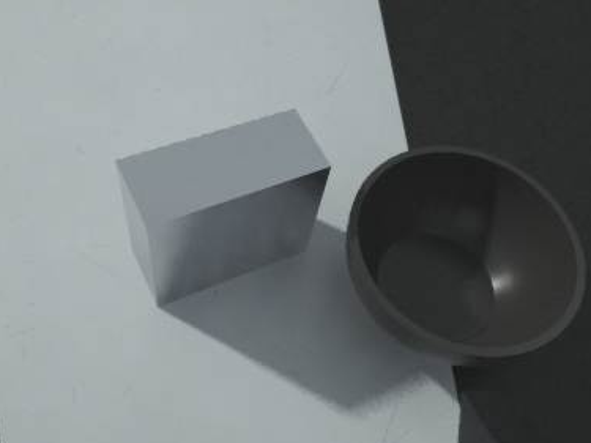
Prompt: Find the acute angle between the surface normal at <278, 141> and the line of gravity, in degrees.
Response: ~0°

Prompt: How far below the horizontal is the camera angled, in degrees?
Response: ~56°

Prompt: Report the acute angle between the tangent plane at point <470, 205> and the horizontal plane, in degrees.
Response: ~59°

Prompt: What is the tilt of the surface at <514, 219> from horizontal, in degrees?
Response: ~68°

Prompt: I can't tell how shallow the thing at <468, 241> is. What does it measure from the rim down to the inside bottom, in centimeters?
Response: ~3.3 cm

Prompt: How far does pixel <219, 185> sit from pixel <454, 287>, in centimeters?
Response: ~10.3 cm

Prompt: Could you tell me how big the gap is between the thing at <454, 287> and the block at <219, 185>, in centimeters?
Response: ~1.0 cm

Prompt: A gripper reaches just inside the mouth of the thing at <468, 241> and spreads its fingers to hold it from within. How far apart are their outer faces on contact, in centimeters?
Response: ~7.6 cm

